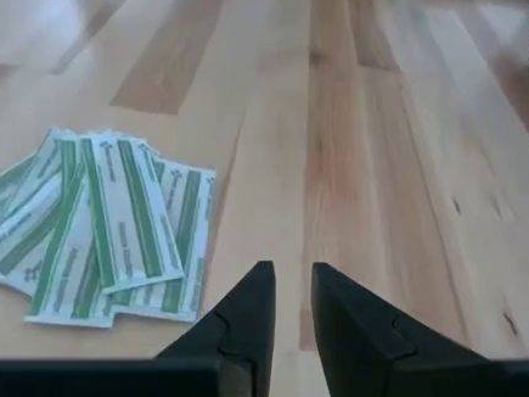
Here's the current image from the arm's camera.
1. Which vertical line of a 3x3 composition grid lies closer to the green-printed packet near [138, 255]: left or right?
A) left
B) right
A)
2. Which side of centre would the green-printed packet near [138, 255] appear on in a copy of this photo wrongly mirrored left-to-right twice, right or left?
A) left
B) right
A)
